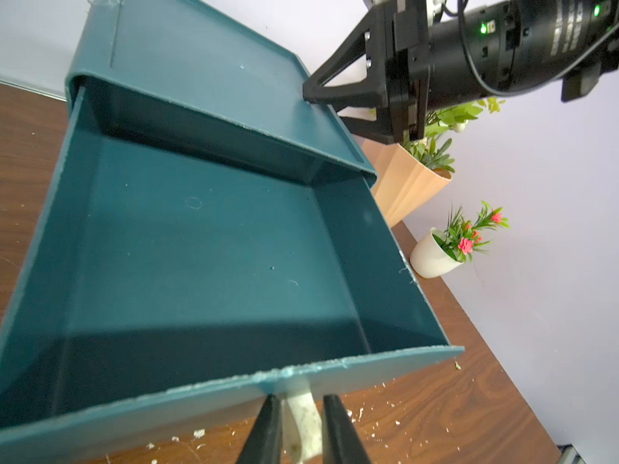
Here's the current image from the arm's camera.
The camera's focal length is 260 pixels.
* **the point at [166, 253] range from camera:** 0.14 meters
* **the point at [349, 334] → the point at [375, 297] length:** 0.03 meters
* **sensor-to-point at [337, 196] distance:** 0.24 meters
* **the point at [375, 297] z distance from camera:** 0.19 meters
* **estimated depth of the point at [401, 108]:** 0.22 meters
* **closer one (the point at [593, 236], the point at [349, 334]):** the point at [349, 334]
